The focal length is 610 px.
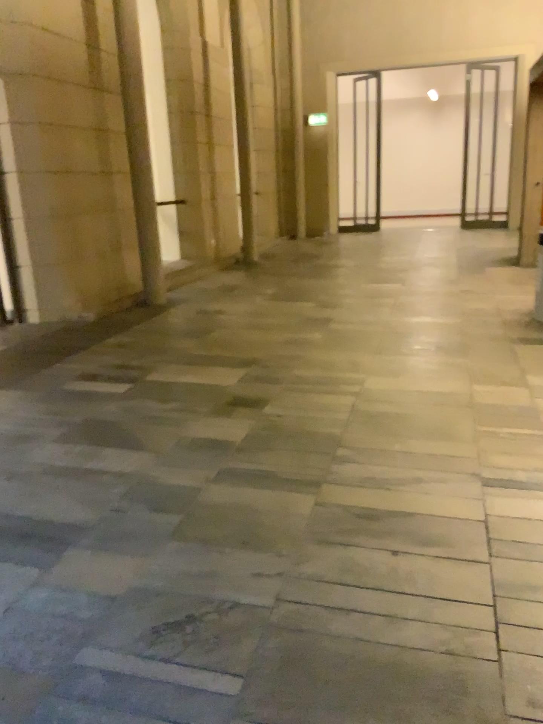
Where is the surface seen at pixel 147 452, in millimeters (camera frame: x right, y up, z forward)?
(-559, -446, 2750)

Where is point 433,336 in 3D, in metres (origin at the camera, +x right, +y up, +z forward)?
(1.19, 0.13, 4.44)

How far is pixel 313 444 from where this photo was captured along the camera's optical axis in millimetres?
2771

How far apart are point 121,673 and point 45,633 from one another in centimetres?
28

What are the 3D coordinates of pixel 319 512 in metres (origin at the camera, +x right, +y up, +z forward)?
(0.18, -0.58, 2.21)

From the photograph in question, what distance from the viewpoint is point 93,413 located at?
3.22 meters

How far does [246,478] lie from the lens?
2.49 meters

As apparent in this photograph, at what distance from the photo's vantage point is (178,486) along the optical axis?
2439mm

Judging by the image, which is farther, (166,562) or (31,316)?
(31,316)

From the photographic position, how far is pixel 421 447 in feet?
8.88

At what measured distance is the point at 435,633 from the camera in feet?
5.25

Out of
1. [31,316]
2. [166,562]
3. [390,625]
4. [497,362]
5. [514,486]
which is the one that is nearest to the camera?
[390,625]

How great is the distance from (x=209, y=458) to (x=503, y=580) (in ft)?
4.32

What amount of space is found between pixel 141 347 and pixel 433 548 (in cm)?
286

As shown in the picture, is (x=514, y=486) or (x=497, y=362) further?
(x=497, y=362)

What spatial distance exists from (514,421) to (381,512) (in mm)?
1132

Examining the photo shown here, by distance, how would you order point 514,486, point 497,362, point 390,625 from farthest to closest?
point 497,362 → point 514,486 → point 390,625

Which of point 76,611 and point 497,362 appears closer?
point 76,611

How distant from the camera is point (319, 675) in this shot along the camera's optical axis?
1477mm

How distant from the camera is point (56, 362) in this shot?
4129 millimetres

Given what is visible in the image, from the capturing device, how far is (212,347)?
4262 millimetres

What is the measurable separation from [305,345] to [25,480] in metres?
2.23

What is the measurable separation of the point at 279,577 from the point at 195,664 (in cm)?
40
